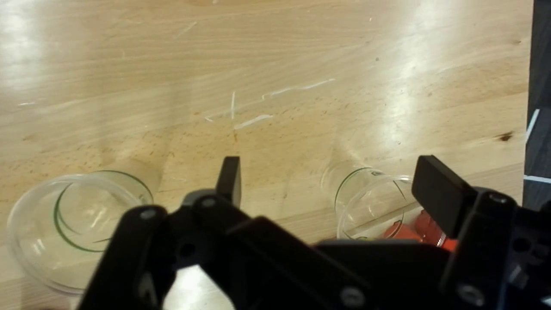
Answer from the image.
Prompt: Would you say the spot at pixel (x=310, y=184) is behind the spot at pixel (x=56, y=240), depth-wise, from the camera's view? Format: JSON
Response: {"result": true}

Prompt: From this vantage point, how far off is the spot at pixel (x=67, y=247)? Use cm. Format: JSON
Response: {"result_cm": 26}

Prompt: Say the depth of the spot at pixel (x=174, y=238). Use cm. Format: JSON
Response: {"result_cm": 10}

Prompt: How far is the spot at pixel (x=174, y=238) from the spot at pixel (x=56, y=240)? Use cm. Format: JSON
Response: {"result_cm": 21}

